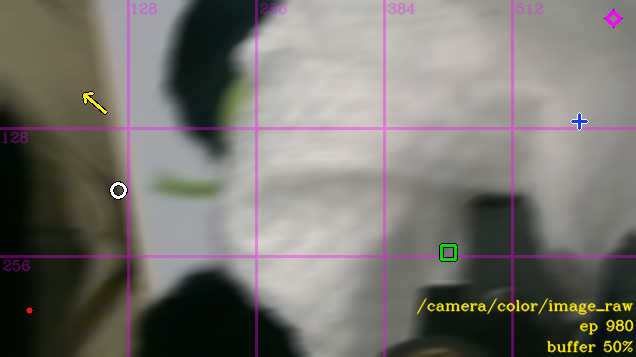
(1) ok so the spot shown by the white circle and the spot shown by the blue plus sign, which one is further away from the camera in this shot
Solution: The spot shown by the white circle.
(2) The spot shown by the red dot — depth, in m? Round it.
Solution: 0.38 m.
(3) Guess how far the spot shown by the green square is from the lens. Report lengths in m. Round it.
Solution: 0.12 m.
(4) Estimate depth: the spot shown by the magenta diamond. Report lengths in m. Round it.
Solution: 0.09 m.
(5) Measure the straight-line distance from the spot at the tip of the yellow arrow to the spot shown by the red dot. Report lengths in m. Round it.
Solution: 0.12 m.
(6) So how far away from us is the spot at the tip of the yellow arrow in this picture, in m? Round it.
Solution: 0.42 m.
